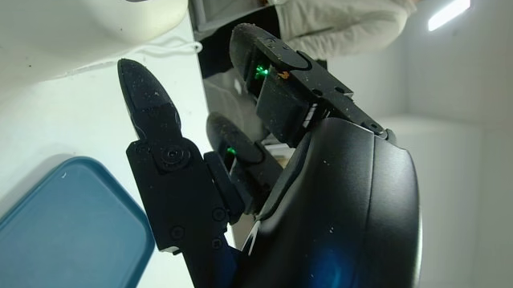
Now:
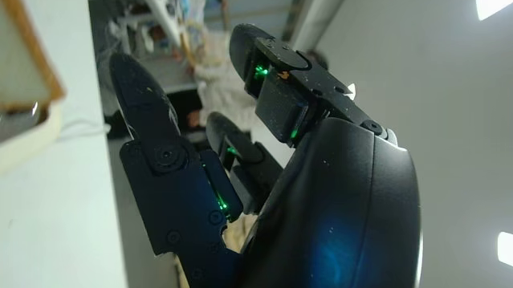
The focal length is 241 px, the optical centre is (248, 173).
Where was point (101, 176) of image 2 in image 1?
[196, 98]
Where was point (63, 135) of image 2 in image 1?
[162, 51]
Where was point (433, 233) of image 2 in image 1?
out of view
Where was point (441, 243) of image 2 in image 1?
out of view
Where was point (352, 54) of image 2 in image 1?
out of view
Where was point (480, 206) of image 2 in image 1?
out of view
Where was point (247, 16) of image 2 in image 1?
out of view
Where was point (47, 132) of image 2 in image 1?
[176, 3]
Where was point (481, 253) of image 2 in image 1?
out of view
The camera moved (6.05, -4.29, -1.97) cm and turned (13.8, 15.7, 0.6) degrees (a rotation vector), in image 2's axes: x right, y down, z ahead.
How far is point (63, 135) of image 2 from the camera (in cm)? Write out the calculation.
Same point in image 1: (162, 51)
Lens distortion: small
Corrected for the turn = (162, 51) rotated by (-13.8, -15.7, -0.6) degrees = (89, 107)
Disparity in y = 107 - 135 = -28 px
Pixels from centre = 107 - 173 = -66 px
Depth = (focal length * move down - pixels from centre * move ahead) / disparity = (241 * (-4.29) - (-66) * (-1.97)) / (-28) = (-1033.89 - 130.02) / (-28) = -1163.91 / (-28) = 41.6 cm
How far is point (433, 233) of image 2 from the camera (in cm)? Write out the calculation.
Same point in image 1: out of view, so can't triangulate
Depth by eye ~ 259.1 cm
